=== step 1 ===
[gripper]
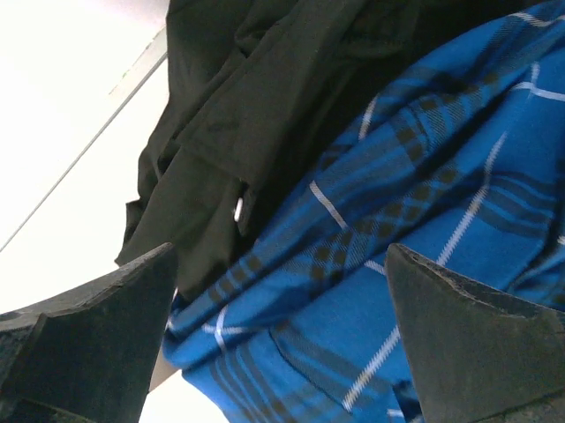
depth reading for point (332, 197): 7.2 inches.
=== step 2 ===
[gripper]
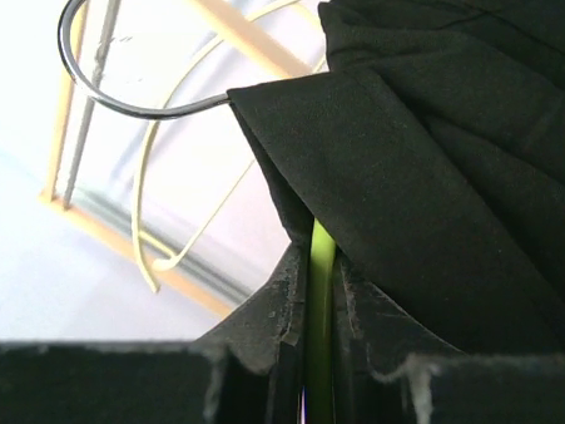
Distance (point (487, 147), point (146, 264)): 20.6 inches.
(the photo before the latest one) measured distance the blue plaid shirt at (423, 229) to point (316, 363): 3.4 inches.
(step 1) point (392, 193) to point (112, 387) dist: 5.8 inches.
